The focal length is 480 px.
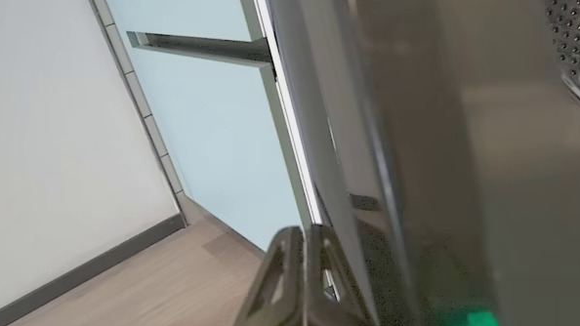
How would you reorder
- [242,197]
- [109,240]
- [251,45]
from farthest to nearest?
[109,240] → [242,197] → [251,45]

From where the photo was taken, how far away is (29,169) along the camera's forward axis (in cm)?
97.1

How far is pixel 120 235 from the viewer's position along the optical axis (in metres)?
1.117

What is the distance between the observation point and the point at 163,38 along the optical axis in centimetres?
75.3

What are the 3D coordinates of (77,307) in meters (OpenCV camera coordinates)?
(-0.439, 0.301, 0.993)

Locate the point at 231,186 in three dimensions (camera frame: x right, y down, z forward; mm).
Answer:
(-94, 40, 779)

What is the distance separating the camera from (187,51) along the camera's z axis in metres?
0.687

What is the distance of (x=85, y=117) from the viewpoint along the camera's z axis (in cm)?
100.6

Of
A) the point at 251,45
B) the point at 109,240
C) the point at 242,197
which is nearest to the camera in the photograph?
the point at 251,45

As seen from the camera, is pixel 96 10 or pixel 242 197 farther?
pixel 96 10

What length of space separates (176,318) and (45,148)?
43.5cm

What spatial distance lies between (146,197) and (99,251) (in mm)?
160

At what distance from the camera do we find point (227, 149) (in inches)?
28.18

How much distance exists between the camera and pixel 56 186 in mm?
1009

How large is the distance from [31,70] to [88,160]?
8.30 inches

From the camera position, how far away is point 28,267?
3.342 ft

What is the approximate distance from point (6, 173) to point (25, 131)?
0.091 metres

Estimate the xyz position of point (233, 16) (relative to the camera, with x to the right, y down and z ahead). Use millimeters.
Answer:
(-61, -160, 529)

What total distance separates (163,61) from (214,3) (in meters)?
0.227

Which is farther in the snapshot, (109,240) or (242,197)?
(109,240)

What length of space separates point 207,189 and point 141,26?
30.2cm

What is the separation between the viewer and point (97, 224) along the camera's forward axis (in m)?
1.081

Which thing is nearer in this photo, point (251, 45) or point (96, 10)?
point (251, 45)
